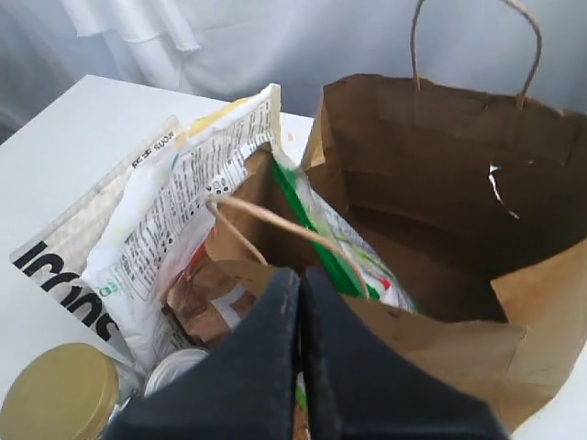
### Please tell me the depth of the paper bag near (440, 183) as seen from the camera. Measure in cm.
43.1 centimetres

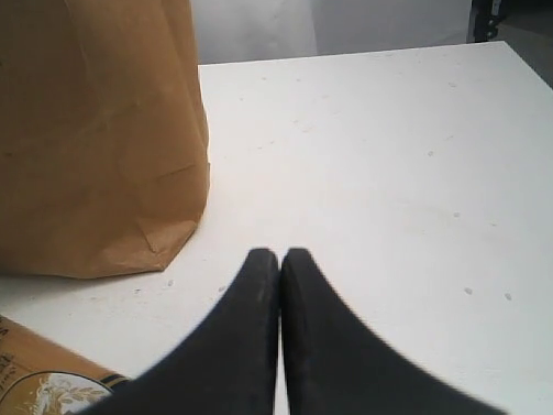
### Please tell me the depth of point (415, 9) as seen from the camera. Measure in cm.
79.7 centimetres

